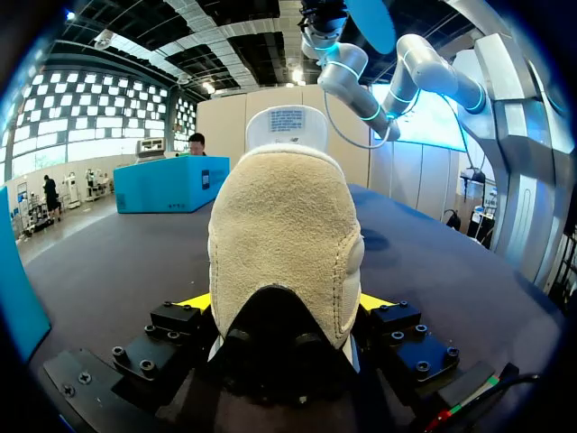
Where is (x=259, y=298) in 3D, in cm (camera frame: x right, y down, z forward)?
(-1.0, 2.7, 6.3)

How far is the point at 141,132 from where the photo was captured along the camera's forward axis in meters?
4.194

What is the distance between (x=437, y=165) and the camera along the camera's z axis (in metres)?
1.901

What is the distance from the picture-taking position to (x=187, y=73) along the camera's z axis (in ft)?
12.984

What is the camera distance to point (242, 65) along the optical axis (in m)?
3.681

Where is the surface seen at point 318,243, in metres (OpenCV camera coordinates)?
(0.012, 0.008, 0.068)

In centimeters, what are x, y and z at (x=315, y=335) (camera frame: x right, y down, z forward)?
(1.0, 3.9, 5.7)

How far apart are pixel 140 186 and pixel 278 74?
19.770ft

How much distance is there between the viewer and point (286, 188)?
2.63 inches

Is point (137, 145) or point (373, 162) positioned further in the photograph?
point (137, 145)

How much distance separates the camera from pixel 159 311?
66 millimetres

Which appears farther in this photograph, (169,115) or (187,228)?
(169,115)

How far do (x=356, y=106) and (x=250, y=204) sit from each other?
60.6 cm

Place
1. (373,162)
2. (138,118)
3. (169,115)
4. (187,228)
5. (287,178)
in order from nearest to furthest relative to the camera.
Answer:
(287,178) → (187,228) → (373,162) → (138,118) → (169,115)

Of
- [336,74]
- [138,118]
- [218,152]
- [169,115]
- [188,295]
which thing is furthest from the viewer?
[169,115]

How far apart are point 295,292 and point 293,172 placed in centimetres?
4.3

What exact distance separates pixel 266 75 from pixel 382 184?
5.253 metres

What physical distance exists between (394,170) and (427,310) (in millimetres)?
2404

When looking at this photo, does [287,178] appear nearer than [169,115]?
Yes

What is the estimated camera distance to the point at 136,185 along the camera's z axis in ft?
1.309

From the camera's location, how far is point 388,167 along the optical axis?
2.001 metres

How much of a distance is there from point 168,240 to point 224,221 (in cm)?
26.9

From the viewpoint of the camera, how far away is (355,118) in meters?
1.904
